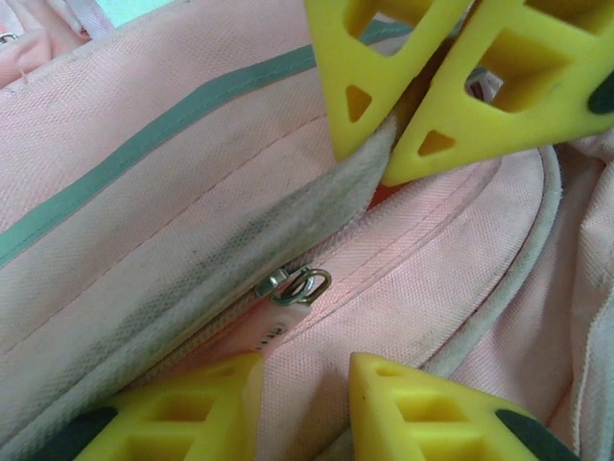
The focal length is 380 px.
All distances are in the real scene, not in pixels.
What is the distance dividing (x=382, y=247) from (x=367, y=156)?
0.134ft

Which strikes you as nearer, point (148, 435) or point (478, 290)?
point (148, 435)

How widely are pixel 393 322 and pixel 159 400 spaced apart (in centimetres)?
6.2

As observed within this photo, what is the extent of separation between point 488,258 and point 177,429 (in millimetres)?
96

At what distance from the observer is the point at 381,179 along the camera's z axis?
3.01 inches

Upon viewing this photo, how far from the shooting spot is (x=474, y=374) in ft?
0.36

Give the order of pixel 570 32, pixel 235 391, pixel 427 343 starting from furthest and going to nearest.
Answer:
pixel 427 343, pixel 235 391, pixel 570 32

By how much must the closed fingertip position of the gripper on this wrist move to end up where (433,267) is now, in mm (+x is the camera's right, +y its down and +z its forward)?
(38, -24, 16)

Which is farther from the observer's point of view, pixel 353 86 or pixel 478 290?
pixel 478 290

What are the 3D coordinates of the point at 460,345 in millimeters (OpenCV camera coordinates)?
(45, 31, 105)

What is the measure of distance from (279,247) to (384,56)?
38 mm

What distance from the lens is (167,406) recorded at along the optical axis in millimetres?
70

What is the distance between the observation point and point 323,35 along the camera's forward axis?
0.208 feet

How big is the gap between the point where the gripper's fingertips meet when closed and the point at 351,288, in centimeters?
2.5

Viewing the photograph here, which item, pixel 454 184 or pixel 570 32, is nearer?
pixel 570 32

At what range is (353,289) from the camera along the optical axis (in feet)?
0.34

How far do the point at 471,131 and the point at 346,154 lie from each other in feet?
0.08

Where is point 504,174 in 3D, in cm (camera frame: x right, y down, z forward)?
(6.8, -2.0, 12.4)

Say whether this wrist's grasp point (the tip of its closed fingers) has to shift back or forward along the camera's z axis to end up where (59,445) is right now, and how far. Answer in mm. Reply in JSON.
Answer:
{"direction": "back", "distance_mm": 39}

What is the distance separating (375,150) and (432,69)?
0.053 ft

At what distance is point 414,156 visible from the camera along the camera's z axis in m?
0.07

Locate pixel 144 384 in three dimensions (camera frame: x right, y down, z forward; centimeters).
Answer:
(-3.0, 2.9, 7.3)

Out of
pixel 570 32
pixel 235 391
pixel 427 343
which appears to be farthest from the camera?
pixel 427 343

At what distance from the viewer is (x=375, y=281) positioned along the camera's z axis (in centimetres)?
10.5

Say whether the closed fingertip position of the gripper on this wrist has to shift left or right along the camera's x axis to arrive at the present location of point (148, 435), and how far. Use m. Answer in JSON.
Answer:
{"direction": "left", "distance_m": 0.025}

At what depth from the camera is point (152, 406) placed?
0.217 ft

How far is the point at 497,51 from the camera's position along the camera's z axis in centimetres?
5.8
